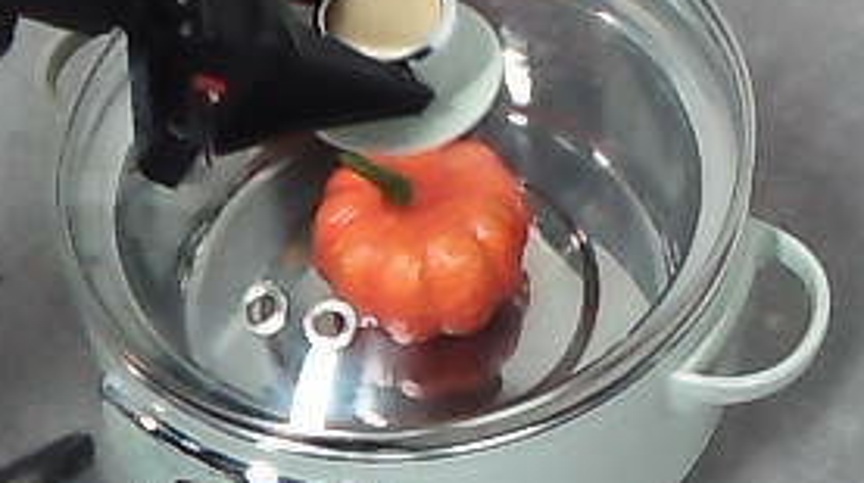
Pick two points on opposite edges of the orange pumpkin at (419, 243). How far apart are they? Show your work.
Physical size ≈ 7.9 cm
Edge pixels: (315, 258), (528, 229)
Size in the image = sqrt((528 - 315)^2 + (258 - 229)^2) = 215 px
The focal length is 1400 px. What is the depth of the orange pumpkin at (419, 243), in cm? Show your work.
Depth = focal length * physical size / size in the image = 1400 * 7.9 / 215 = 51.4 cm
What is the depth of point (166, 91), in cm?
40.3
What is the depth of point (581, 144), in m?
0.574
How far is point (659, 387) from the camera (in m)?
0.451
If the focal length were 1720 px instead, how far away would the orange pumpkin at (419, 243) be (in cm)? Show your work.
Depth = focal length * physical size / size in the image = 1720 * 7.9 / 215 = 63.2 cm
